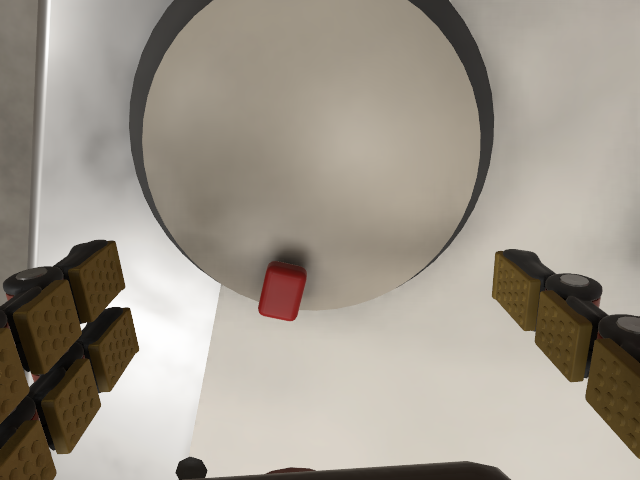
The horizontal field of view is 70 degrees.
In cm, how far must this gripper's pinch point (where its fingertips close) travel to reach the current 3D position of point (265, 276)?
1.9

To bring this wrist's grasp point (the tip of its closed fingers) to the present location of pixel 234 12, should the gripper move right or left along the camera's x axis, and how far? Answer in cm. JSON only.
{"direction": "left", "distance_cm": 2.6}

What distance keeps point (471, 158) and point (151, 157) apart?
123 mm

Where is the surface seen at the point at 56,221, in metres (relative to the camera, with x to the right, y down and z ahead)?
(-0.139, -0.010, 0.243)

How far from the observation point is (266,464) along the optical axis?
0.28 m

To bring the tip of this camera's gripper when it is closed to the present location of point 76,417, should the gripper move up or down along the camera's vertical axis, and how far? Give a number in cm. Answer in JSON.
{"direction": "down", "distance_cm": 3.4}

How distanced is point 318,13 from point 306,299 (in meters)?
0.11

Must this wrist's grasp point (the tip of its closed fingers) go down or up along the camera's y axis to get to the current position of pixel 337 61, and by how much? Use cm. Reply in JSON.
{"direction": "up", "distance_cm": 7.8}

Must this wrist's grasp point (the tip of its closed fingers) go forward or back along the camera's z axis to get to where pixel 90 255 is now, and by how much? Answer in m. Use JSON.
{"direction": "back", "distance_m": 0.023}

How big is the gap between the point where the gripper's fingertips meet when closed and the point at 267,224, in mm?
30

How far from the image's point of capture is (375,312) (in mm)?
246

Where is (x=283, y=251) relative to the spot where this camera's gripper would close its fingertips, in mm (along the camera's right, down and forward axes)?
(-11, -12, 15)

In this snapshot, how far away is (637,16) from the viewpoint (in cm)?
20.0

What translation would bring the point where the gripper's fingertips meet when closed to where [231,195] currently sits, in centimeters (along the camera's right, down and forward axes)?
(-3.1, -3.3, 0.7)

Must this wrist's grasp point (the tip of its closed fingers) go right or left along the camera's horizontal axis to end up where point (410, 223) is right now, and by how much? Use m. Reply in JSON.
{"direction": "right", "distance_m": 0.039}

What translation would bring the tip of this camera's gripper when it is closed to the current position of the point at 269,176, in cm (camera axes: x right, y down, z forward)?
(-1.6, -4.0, 0.4)

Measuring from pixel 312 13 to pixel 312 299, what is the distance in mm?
109

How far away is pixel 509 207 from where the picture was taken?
0.747ft

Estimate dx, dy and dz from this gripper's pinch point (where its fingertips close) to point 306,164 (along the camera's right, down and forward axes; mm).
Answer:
(-2, -44, 3)

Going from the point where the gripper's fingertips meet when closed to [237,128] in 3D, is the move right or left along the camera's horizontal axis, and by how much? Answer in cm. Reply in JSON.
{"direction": "left", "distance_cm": 2.7}
